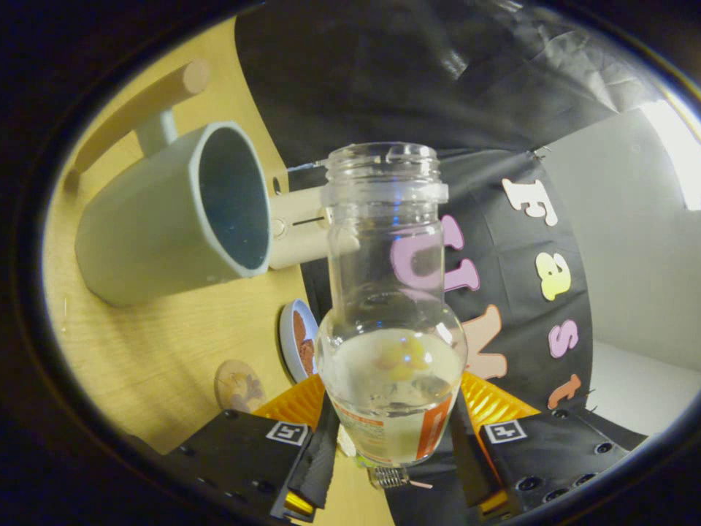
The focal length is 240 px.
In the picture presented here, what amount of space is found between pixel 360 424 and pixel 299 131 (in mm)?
906

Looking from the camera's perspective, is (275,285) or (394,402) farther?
(275,285)

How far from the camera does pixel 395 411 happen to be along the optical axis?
0.072 m

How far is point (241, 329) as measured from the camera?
0.799 ft

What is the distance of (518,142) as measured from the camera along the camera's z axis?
0.934 meters

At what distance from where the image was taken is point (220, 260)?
79 mm

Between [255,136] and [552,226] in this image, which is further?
[552,226]

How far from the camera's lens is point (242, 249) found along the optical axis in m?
0.119

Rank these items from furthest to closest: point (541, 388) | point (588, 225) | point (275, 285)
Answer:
1. point (588, 225)
2. point (541, 388)
3. point (275, 285)

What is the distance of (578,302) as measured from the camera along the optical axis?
0.824 meters

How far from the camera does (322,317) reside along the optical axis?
80.3cm

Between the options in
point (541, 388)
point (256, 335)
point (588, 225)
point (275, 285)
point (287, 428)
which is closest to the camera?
point (287, 428)

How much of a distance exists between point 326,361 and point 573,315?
1.367 metres

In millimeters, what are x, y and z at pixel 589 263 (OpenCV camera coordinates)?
(1509, -20, 961)

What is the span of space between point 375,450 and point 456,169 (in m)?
1.211

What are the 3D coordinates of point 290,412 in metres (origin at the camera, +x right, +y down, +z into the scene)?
(-0.032, 0.077, 0.087)

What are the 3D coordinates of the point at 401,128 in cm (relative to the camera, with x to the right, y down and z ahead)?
(17.1, -62.2, 80.9)

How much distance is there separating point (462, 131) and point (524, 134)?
0.407 m

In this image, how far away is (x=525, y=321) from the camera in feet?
2.573

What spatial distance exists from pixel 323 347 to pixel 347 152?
3.23 inches

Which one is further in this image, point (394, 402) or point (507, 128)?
point (507, 128)

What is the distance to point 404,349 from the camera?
2.90 inches

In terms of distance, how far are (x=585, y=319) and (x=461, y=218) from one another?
98.8 centimetres
